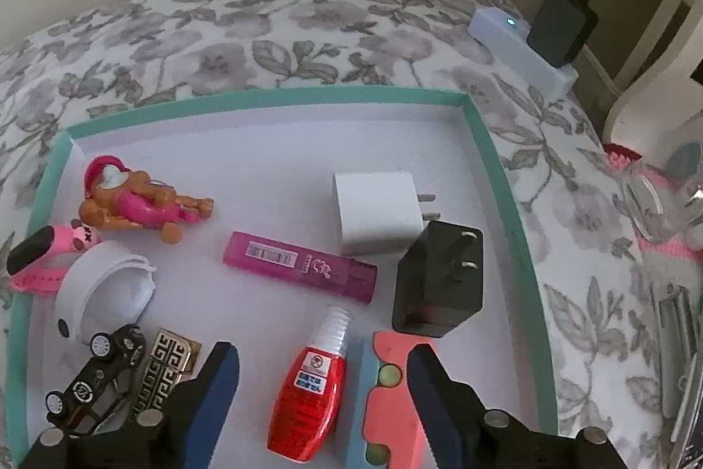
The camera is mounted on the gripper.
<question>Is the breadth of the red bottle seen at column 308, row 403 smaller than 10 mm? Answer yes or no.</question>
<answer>no</answer>
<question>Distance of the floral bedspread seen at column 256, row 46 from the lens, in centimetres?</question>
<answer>about 26 cm</answer>
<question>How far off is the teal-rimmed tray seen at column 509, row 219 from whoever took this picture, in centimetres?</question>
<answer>about 18 cm</answer>
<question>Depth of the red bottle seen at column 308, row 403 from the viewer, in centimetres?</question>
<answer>about 14 cm</answer>
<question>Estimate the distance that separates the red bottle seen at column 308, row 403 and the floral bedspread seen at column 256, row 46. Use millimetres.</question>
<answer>about 276 mm</answer>
